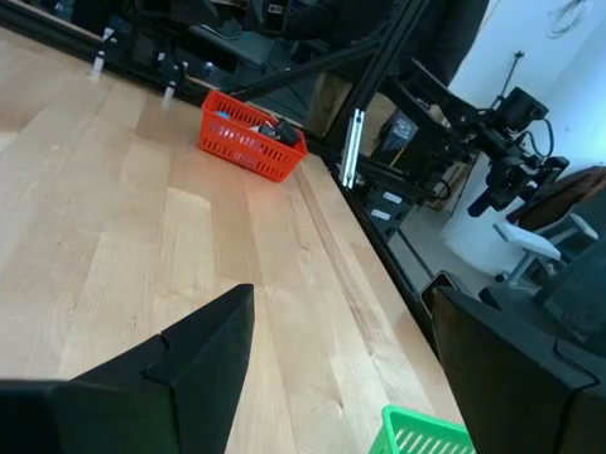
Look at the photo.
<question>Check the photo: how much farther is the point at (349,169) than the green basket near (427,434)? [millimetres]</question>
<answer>506 millimetres behind.</answer>
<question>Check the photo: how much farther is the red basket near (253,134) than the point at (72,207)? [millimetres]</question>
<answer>221 millimetres behind.</answer>
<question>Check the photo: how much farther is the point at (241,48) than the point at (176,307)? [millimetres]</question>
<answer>736 millimetres behind.</answer>
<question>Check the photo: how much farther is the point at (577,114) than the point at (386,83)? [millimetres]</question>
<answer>2155 millimetres behind.</answer>
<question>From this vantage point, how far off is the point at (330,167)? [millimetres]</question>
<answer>Its depth is about 808 millimetres.</answer>
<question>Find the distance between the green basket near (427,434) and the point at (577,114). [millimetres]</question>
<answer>Around 3550 millimetres.</answer>
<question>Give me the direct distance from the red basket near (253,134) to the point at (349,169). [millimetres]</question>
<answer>It's about 244 millimetres.</answer>
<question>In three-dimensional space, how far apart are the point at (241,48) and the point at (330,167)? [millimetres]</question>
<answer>Straight line: 460 millimetres.</answer>
